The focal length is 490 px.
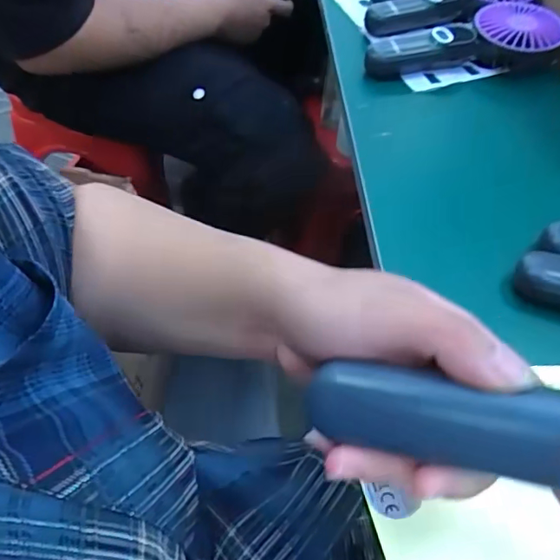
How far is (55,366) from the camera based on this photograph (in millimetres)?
208

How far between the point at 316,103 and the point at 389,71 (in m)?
0.42

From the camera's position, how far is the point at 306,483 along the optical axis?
394mm

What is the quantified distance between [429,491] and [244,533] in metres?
0.20

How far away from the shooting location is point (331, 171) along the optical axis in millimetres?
754

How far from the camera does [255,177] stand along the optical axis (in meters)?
0.76

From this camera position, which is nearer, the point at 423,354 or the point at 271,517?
the point at 423,354

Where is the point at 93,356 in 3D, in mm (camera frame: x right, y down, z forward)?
(-89, 36, 240)

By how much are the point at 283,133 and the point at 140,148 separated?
232mm

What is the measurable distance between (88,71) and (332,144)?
0.38 meters

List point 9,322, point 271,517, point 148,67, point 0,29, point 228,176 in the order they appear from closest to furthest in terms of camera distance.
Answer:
point 9,322 < point 271,517 < point 0,29 < point 148,67 < point 228,176

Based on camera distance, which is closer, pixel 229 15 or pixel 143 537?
pixel 143 537

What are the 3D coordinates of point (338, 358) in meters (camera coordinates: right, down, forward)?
(0.024, 0.032, 0.203)

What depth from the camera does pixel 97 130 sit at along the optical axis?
775 mm

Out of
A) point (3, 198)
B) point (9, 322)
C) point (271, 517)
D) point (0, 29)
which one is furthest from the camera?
point (0, 29)

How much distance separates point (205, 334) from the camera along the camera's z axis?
0.27 meters

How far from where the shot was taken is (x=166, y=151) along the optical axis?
0.75 m

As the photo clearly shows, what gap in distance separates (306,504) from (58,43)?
0.60 meters

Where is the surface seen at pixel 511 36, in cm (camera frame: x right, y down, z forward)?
(21.2, -22.3, 43.8)

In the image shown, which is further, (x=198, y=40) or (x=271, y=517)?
(x=198, y=40)

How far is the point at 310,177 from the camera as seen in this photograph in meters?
0.76

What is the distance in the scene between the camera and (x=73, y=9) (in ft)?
1.97

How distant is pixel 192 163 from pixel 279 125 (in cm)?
15.7
